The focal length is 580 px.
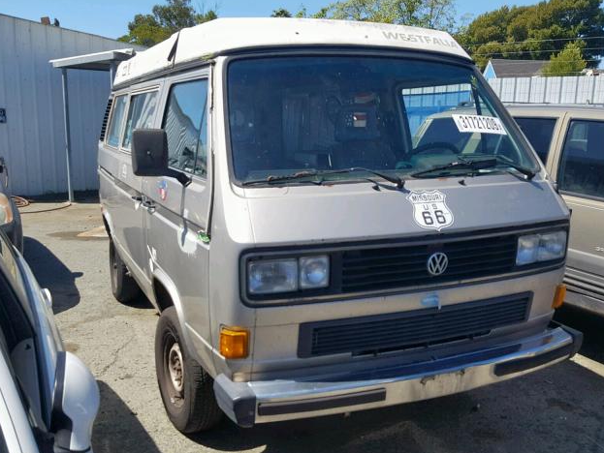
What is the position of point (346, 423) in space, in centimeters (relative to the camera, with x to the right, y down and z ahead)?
(29, 129, 379)

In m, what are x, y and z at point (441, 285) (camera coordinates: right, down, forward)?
(0.72, 0.30, 3.02)

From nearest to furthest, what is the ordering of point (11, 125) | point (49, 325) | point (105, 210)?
point (49, 325) → point (105, 210) → point (11, 125)

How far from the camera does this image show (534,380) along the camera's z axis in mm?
4512

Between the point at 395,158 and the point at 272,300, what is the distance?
124 cm

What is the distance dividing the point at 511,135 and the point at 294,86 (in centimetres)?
146

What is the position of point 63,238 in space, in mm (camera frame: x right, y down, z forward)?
(-3811, 194, 9308)

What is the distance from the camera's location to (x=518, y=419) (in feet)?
12.8

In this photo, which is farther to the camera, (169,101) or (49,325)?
(169,101)

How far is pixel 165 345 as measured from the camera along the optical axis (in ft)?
12.3

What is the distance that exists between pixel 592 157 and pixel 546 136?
19.4 inches

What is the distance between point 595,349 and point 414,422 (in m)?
2.25

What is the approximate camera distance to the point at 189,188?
3257 millimetres

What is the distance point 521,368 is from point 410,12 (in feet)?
67.3

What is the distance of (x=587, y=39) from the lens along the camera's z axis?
65.6 meters

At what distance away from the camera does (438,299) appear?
3.02 metres

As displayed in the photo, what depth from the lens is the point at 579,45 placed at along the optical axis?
6129 cm

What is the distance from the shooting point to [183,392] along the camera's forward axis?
11.5 ft

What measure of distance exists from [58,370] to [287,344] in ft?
3.53

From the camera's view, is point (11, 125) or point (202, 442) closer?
point (202, 442)

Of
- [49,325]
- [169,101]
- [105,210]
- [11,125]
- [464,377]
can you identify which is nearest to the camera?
[49,325]

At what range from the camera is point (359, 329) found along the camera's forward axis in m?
2.91

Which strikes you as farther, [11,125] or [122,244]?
[11,125]
